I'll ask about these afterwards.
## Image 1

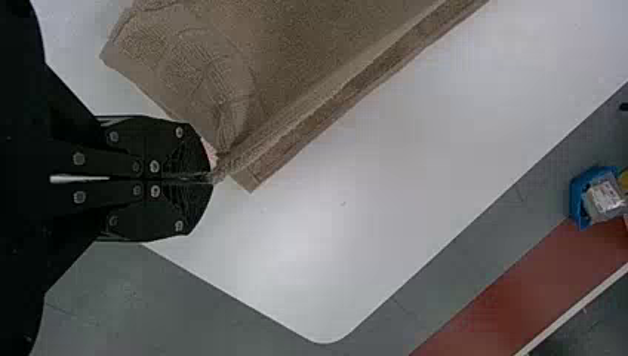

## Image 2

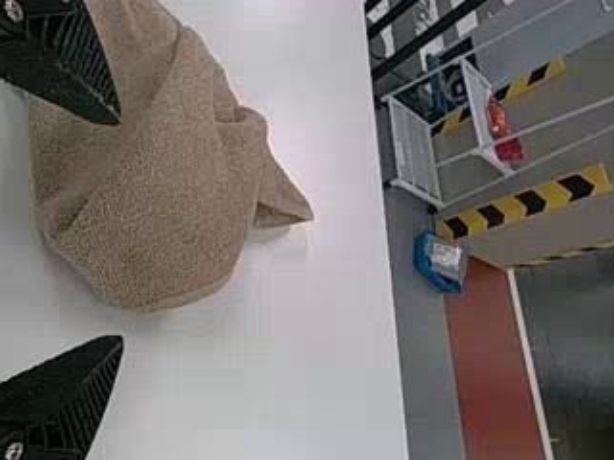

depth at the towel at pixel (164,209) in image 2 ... 249 millimetres
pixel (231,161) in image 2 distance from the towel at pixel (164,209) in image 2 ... 70 millimetres
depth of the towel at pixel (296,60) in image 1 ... 243 millimetres
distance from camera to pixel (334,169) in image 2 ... 483 millimetres
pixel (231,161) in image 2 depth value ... 299 millimetres
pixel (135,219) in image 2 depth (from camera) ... 242 millimetres
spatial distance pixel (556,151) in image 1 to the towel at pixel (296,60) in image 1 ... 1769 millimetres
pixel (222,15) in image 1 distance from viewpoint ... 235 millimetres
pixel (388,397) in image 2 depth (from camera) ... 419 millimetres
